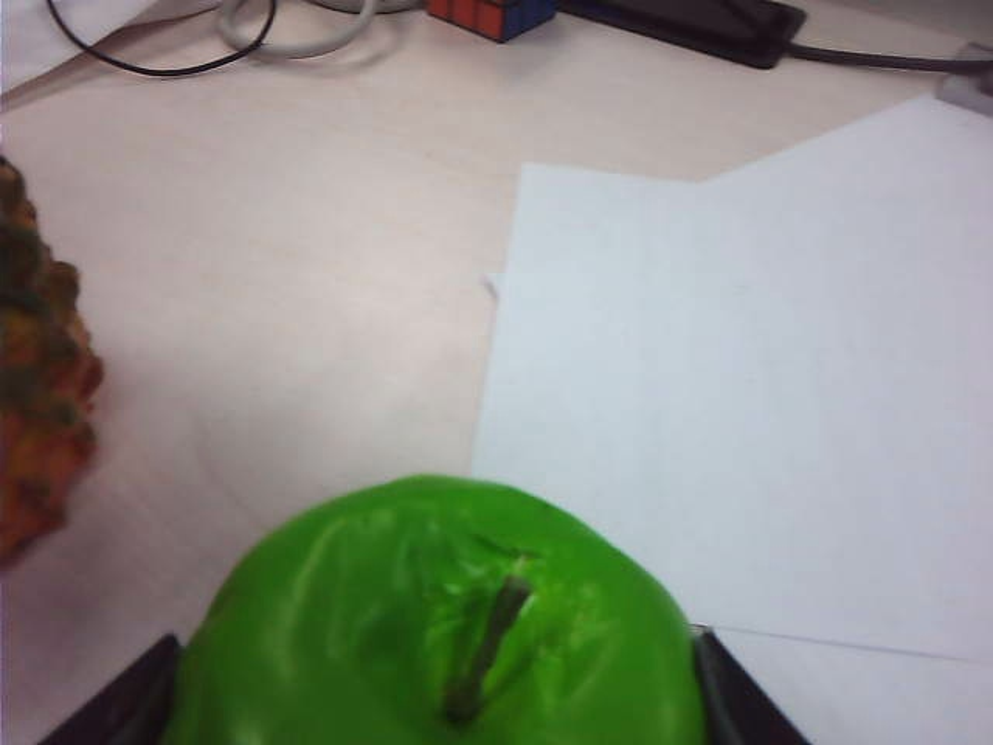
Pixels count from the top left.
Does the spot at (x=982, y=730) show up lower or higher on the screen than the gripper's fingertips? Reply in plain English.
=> The spot at (x=982, y=730) is lower in the shot.
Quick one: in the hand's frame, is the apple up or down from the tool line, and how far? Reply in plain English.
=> To bring the jaws onto the apple vertically in the wrist view, the gripper should travel 0.6 centimeters up.
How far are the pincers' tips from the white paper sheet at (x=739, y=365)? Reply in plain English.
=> The white paper sheet at (x=739, y=365) is located 17.4 centimeters from the end effector's fingertips.
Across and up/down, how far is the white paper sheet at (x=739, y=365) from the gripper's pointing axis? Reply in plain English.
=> Aligning the claw with the white paper sheet at (x=739, y=365) in the end effector's frame takes 8.6 centimeters right and 4.3 centimeters down.
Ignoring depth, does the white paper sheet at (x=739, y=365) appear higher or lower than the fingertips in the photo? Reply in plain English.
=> The white paper sheet at (x=739, y=365) is higher in the photo.
